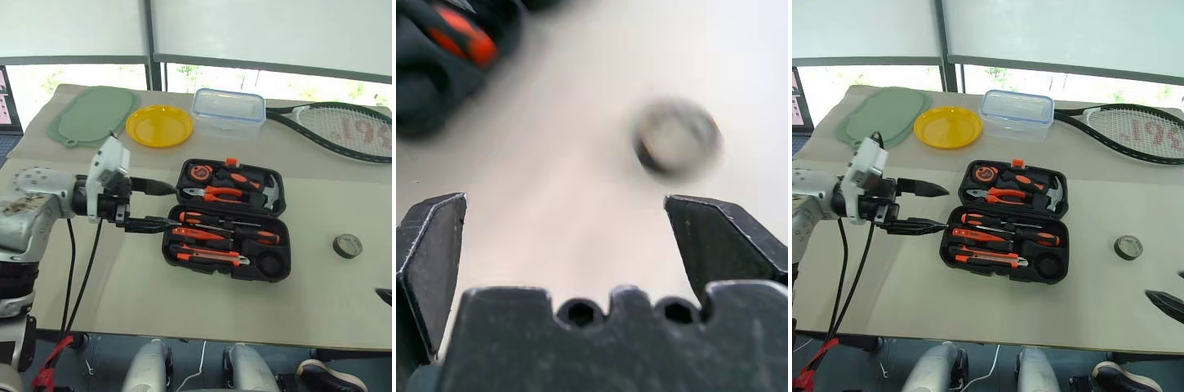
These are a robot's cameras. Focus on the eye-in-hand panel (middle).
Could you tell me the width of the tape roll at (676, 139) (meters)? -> 0.057
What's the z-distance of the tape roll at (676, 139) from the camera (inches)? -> 8.8
